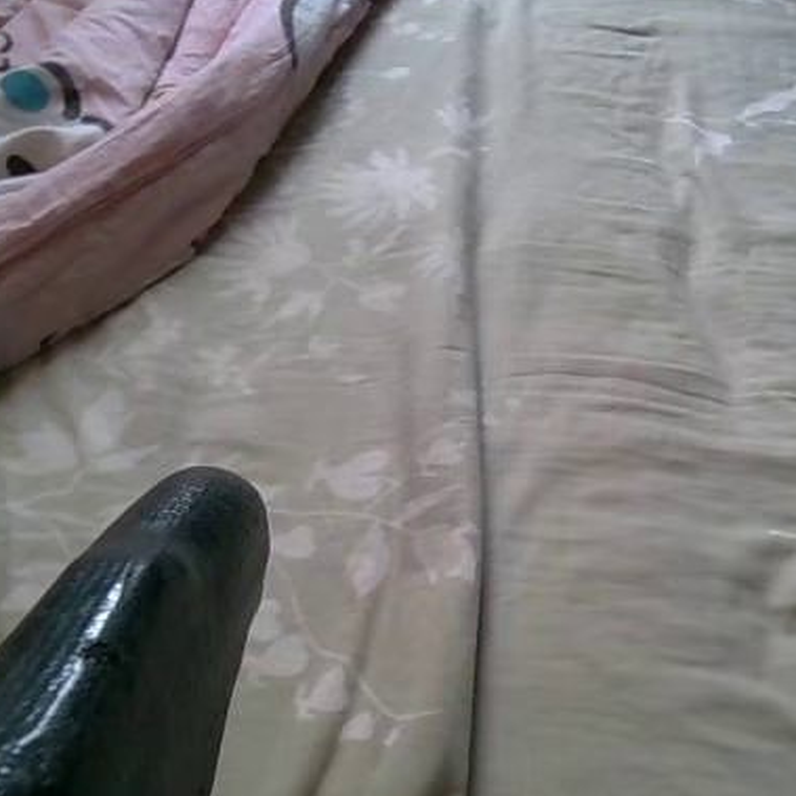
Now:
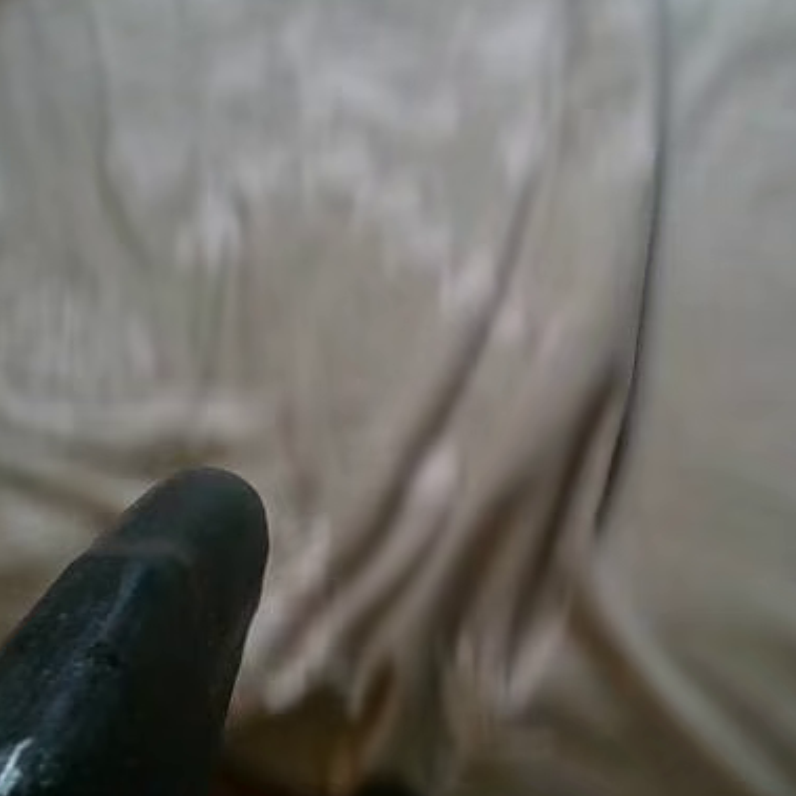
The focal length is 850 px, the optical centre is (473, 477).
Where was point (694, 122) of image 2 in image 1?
[515, 528]
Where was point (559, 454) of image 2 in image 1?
out of view
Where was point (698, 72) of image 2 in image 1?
[516, 486]
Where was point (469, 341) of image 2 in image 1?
[322, 745]
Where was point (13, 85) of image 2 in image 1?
out of view
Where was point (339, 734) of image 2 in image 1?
out of view
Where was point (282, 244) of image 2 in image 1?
hidden
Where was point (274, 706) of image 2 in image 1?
out of view
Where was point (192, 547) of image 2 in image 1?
on the gripper
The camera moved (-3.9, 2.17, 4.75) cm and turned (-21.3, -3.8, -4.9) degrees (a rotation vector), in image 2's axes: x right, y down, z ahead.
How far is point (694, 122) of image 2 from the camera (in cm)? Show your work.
Match in image 1: (515, 528)
Lens distortion: small
Corrected for the turn = (515, 528) rotated by (21.3, 3.8, 4.9) degrees = (585, 209)
Disparity in x = 585 - 694 = -109 px
Pixels from centre = 585 - 473 = 112 px
Depth = (focal length * move right - pixels from centre * move ahead) / disparity = (850 * (-3.9) - 112 * 4.75) / (-109) = (-3315 - 532) / (-109) = -3847 / (-109) = 35.3 cm
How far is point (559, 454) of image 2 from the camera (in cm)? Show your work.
Match in image 1: out of view, so can't triangulate
Estimated depth ≈ 29.3 cm
